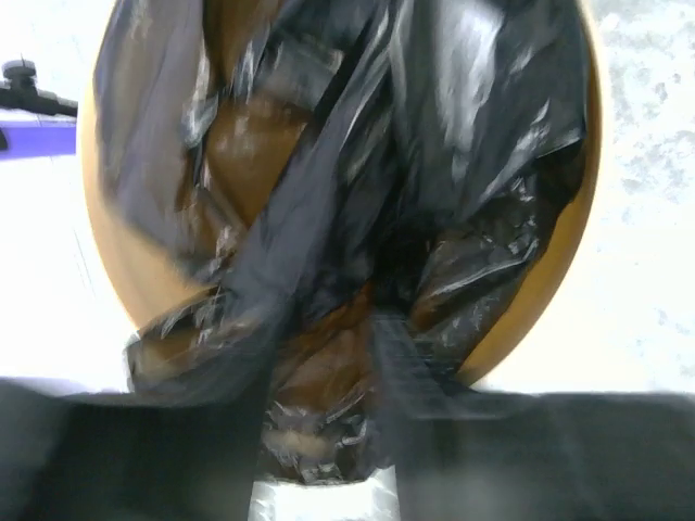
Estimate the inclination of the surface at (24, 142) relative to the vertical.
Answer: approximately 12 degrees
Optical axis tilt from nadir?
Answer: approximately 23 degrees
